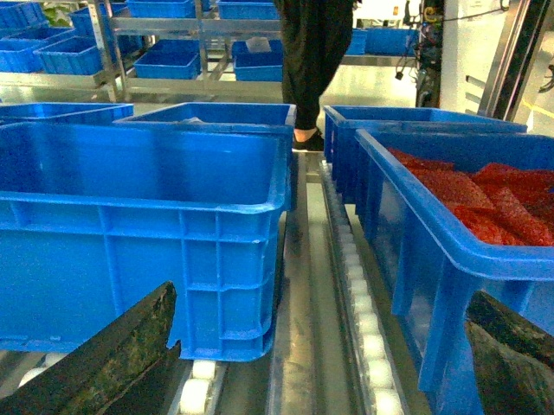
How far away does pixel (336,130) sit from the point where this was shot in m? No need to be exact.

0.73 m

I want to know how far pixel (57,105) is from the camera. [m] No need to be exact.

1.10 m

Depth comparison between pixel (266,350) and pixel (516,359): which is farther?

pixel (266,350)

